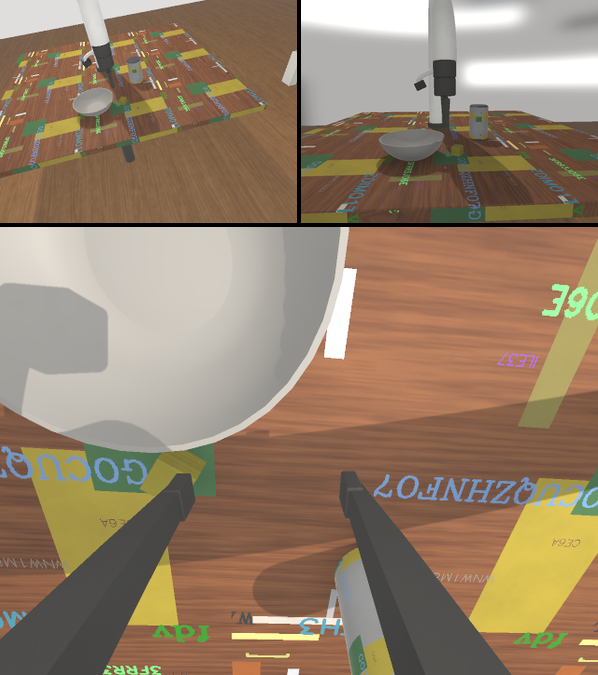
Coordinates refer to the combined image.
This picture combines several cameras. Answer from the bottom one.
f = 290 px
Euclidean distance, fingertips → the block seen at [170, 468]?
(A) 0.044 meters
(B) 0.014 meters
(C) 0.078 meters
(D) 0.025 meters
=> (C) 0.078 meters
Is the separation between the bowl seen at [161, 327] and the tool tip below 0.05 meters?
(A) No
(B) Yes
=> (A) No
